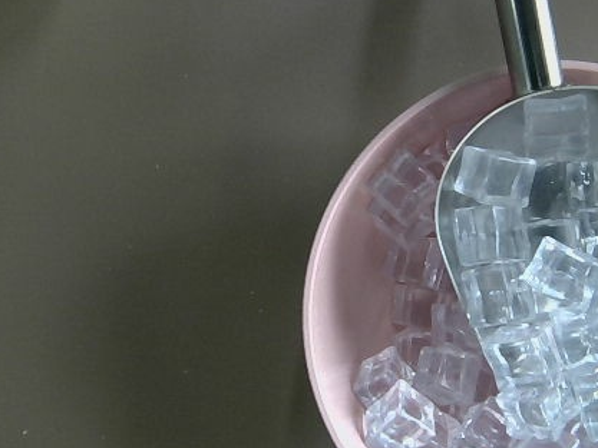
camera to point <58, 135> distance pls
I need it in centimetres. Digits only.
36.6
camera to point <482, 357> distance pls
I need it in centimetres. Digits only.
28.7
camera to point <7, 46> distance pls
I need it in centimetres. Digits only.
37.2
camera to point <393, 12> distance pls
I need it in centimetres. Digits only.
36.0
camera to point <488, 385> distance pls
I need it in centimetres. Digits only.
28.5
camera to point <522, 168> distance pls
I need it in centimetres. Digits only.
25.9
